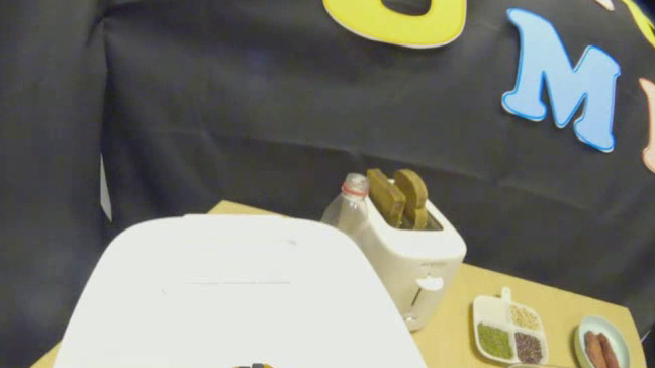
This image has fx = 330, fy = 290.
In the real scene, the point at 84,156 and the point at 255,199 are separated by 44 cm, point to point.
The direct distance between the point at 369,74 and the point at 360,15 works out to 15 cm.
The camera is separated from the point at 369,74 by 63 cm.
Along the camera's viewing axis, the point at 84,156 is 61 cm out.
As the crow flies, the point at 67,148 to the point at 103,107 is 18 cm.
Of the point at 67,148 and the point at 103,107, the one with the larger depth is the point at 103,107.
